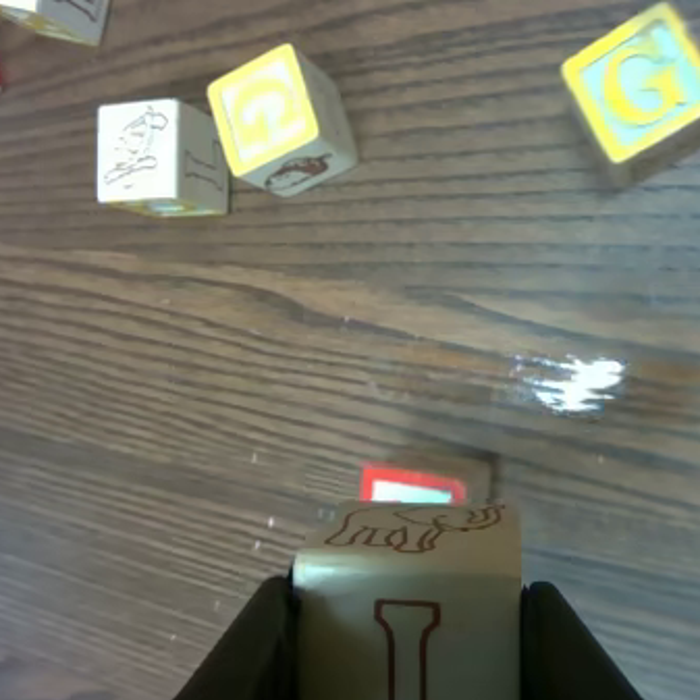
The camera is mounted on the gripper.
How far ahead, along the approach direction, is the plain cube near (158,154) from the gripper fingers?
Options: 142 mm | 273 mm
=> 142 mm
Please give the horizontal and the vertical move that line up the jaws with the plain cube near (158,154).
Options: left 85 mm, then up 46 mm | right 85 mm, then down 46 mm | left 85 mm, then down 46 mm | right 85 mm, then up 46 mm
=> left 85 mm, then up 46 mm
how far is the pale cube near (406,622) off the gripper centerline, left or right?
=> left 3 mm
